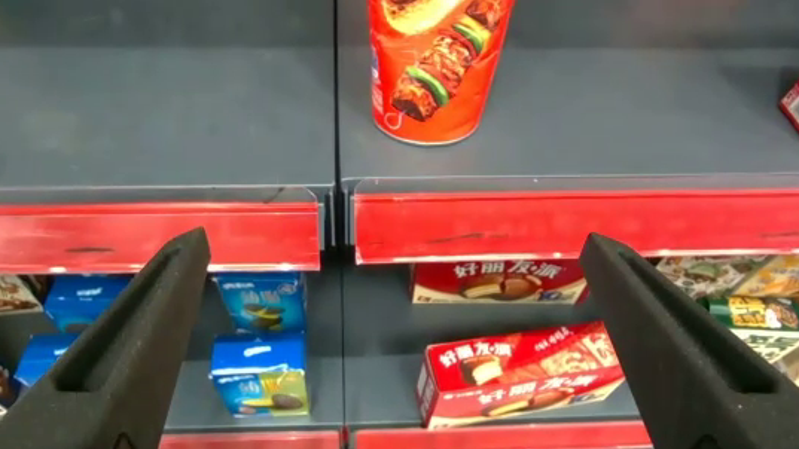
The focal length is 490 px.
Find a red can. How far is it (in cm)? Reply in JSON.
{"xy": [436, 31], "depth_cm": 26.2}
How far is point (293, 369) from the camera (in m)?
0.523
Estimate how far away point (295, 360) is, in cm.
52.8
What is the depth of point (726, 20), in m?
0.383
